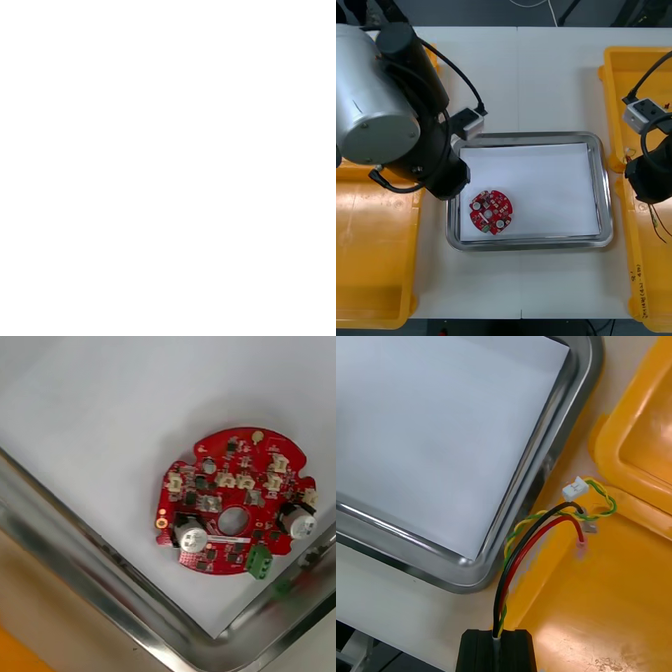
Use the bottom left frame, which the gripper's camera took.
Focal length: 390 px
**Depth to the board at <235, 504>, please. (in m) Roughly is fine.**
Looks like 0.22 meters.

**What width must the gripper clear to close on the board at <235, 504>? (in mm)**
Somewhere near 89 millimeters.

